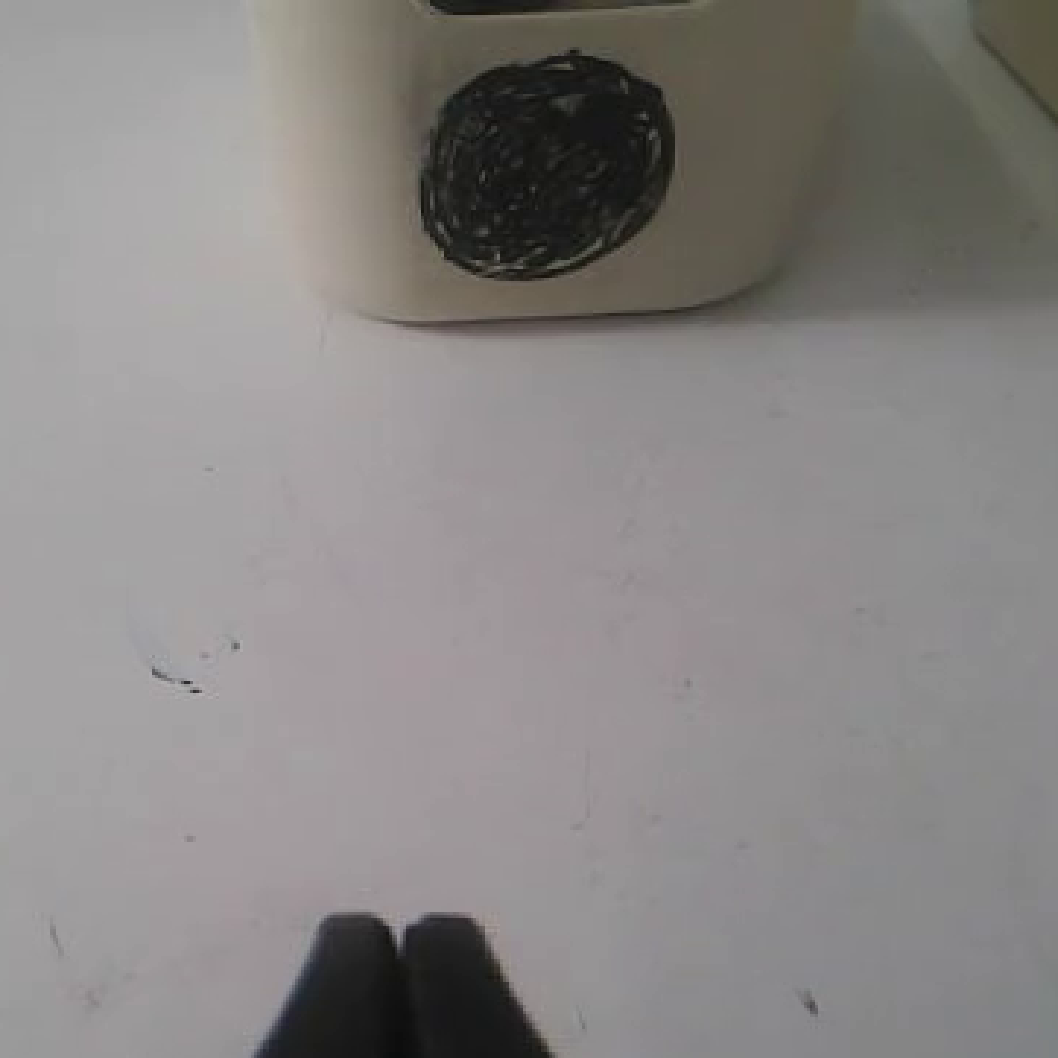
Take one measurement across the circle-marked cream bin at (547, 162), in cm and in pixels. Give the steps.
True size ≈ 15.1 cm
Opposite edges: (279, 160), (816, 160)
Apparent size = 816 - 279 = 537 px
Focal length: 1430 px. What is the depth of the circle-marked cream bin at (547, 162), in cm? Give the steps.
Depth = focal length · true size / apparent size = 1430 · 15.1 / 537 = 40.2 cm
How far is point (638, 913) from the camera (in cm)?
27.2
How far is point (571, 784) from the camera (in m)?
0.30
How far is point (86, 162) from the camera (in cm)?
51.8
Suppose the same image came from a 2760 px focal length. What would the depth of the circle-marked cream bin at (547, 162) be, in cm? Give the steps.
Depth = focal length · true size / apparent size = 2760 · 15.1 / 537 = 77.6 cm
